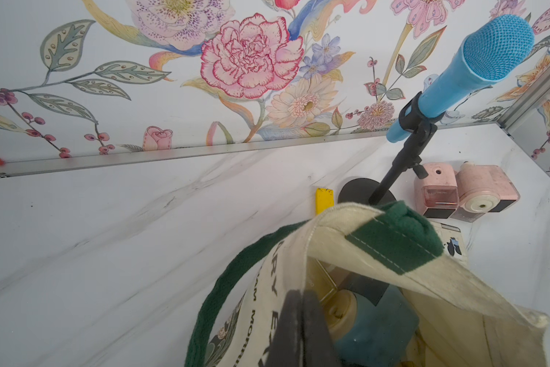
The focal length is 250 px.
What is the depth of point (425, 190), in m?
0.411
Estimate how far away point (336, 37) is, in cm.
38.8
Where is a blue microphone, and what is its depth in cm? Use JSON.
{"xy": [492, 50], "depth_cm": 20.8}
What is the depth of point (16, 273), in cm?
29.1
